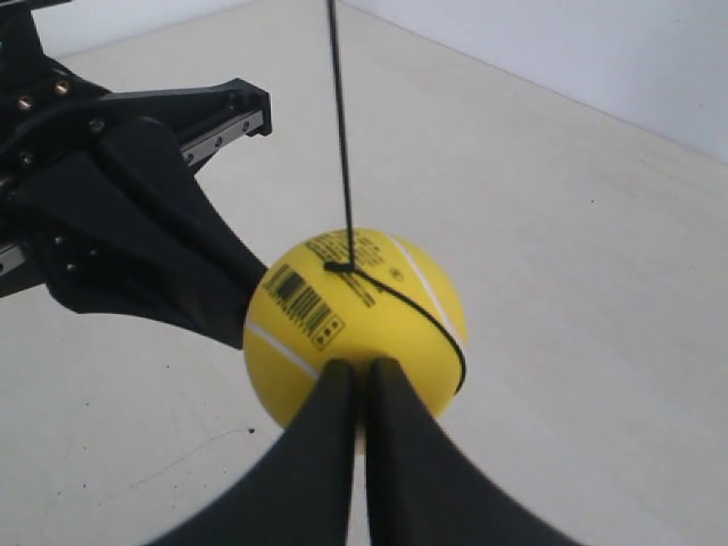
The spot at 403,25 sits deeper in the scene than the ball @ 354,330, by seventy-two centimetres.
Comparing the spot at 47,435 and the spot at 148,143, the smaller distance from the camera belongs to the spot at 148,143.
The 3D distance between the spot at 236,180 and the ball @ 354,330 comes to forty-eight centimetres.
The spot at 84,501 sits thirty-three centimetres from the camera.
Going straight from the spot at 84,501 to the spot at 403,25 covers seventy-three centimetres.
